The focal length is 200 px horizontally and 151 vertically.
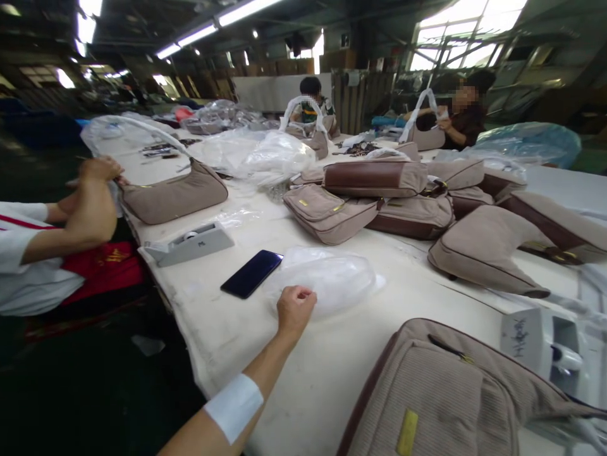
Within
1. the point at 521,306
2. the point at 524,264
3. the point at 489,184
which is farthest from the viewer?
the point at 489,184

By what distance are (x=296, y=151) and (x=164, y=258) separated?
2.258 ft

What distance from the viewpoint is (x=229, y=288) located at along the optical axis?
21.21 inches

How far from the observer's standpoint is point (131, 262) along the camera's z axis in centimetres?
83.5

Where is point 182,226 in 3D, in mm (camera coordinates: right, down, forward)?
(-458, -9, 807)

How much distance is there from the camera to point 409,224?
21.92 inches

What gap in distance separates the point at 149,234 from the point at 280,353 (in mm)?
759

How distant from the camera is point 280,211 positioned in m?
0.793

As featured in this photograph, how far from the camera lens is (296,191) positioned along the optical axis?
0.691m

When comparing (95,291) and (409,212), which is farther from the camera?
(95,291)

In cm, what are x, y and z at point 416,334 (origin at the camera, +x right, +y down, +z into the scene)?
(17.9, 22.2, 29.5)

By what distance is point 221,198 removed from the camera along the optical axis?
0.888 metres

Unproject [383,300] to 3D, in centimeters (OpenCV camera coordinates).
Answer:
(18.7, 22.1, 44.1)

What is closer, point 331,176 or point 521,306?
point 521,306

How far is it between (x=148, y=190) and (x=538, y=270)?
1282 mm

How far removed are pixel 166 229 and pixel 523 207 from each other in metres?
1.252

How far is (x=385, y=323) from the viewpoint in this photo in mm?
404

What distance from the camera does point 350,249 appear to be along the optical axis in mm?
573

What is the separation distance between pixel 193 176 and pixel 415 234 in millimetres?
843

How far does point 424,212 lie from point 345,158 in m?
0.907

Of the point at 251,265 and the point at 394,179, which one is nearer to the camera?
the point at 394,179

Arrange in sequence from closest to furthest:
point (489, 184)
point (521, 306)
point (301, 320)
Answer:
point (301, 320)
point (521, 306)
point (489, 184)

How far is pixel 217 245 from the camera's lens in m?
0.646
